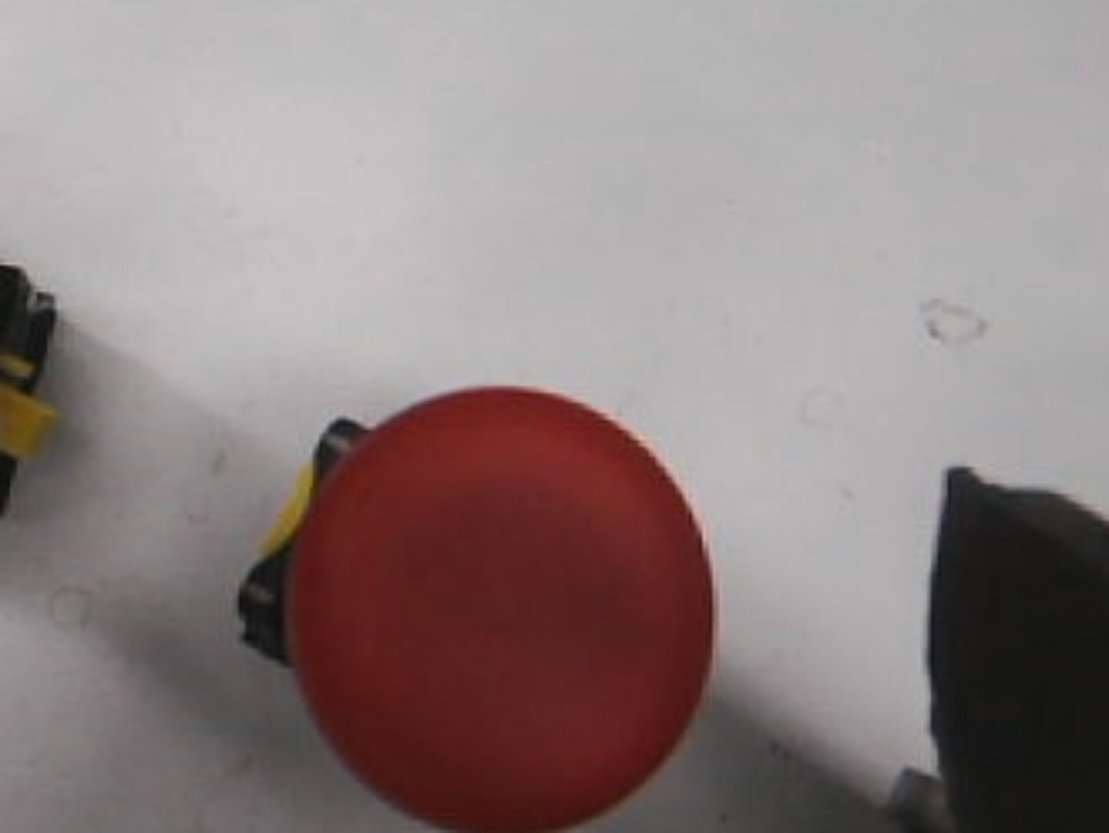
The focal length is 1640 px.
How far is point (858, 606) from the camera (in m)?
0.23
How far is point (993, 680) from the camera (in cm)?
10.9
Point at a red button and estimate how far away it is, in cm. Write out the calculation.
Pixel: (502, 586)
Endpoints: (287, 612), (710, 612)
Size in the image = 710 − 287 = 423 px
True size ≈ 3.8 cm
Distance from the camera = focal length × true size ÷ size in the image = 1640 × 3.8 ÷ 423 = 14.7 cm
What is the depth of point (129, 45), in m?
0.23
